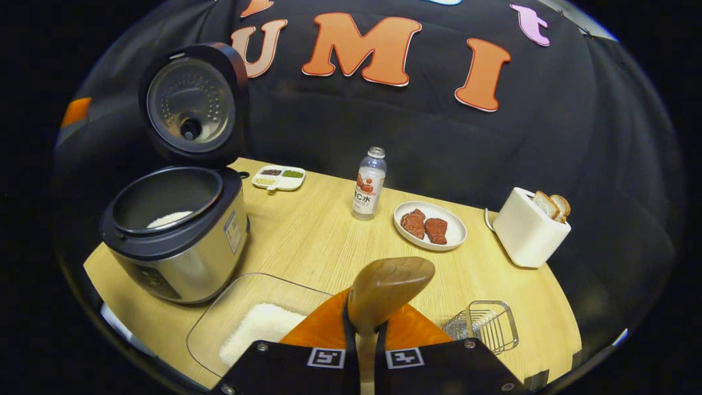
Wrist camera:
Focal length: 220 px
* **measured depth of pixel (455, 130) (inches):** 24
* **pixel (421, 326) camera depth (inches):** 4
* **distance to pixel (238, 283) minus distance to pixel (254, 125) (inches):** -17
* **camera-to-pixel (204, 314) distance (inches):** 8
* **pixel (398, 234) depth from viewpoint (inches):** 19
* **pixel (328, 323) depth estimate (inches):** 4
